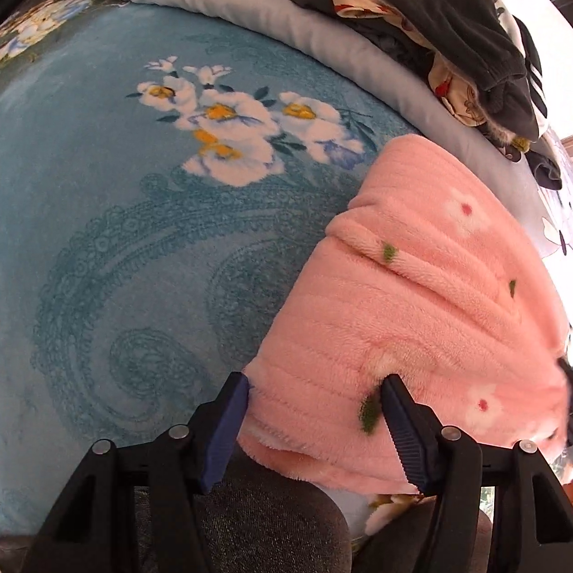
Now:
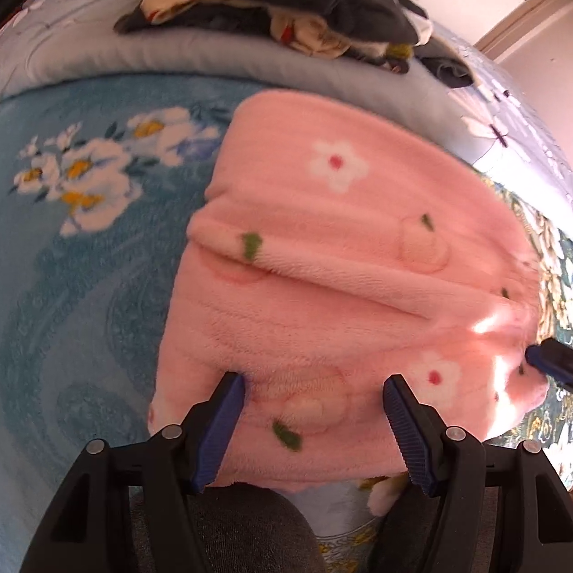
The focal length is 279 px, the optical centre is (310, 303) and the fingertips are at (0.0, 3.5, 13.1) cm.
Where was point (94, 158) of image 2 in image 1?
[240, 112]
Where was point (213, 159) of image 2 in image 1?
[356, 172]
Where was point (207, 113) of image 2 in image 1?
[355, 125]
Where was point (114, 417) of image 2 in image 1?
[183, 377]
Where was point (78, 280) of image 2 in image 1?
[190, 224]
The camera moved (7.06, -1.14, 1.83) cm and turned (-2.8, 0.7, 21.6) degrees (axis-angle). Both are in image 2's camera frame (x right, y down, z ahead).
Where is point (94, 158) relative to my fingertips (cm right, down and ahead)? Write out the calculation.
In image 1: (240, 112)
Lens distortion: too large to triangulate
Depth ≈ 16.8 cm
Right of the camera ≈ -19.3 cm
Down from the camera ≈ -12.9 cm
From the fingertips = (right, down, depth) - fingertips = (-19.3, -12.9, 16.8) - (0.0, 3.5, 13.1) = (-19.3, -16.4, 3.7) cm
Between the fingers? no
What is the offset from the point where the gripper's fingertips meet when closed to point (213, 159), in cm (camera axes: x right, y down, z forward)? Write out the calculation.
In image 1: (356, 172)
Lens distortion: too large to triangulate
Depth ≈ 20.4 cm
Right of the camera ≈ -8.2 cm
Down from the camera ≈ -12.2 cm
From the fingertips = (right, down, depth) - fingertips = (-8.2, -12.2, 20.4) - (0.0, 3.5, 13.1) = (-8.2, -15.7, 7.3) cm
Between the fingers? no
